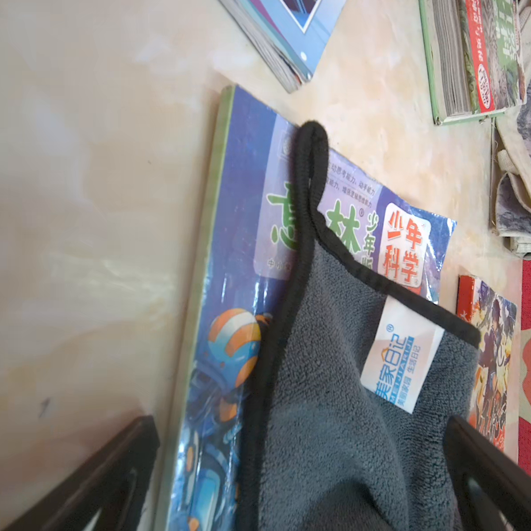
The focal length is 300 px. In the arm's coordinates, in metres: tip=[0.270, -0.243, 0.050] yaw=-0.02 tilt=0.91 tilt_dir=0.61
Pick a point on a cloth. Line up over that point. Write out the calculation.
Cloth: pixel (345, 463)
Spot straight below the gripper: (256, 405)
Gap right in the image: about 0.041 m
Gap up in the image: about -0.034 m
Image right, in the arm's axes = (cos(yaw), sin(yaw)) = (cos(-0.02), sin(-0.02)) = (1.000, -0.020)
Image up, in the arm's axes = (-sin(yaw), cos(yaw)) = (0.020, 1.000)
Move = gap right * image right + gap up * image up = 0.041 * (1.000, -0.020) + (-0.034) * (0.020, 1.000) = (0.040, -0.035) m
Target = tip + move = (0.270, -0.243) + (0.040, -0.035) = (0.310, -0.278) m
Distance to move = sqrt(0.040^2 + (-0.035)^2) = 0.053 m
Lined up before moving (within 0.02 m)? 0.053 >= 0.02, so no
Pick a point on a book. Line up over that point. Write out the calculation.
Book: pixel (395, 236)
Spot straight below the gripper: (256, 405)
Gap right in the image: about 0.113 m
Gap up in the image: about 0.066 m
Image right, in the arm's axes = (cos(yaw), sin(yaw)) = (cos(-0.02), sin(-0.02)) = (1.000, -0.020)
Image up, in the arm's axes = (-sin(yaw), cos(yaw)) = (0.020, 1.000)
Move = gap right * image right + gap up * image up = 0.113 * (1.000, -0.020) + 0.066 * (0.020, 1.000) = (0.114, 0.064) m
Target = tip + move = (0.270, -0.243) + (0.114, 0.064) = (0.384, -0.179) m
Distance to move = sqrt(0.114^2 + 0.064^2) = 0.131 m
Lined up before moving (within 0.02 m)? 0.131 >= 0.02, so no
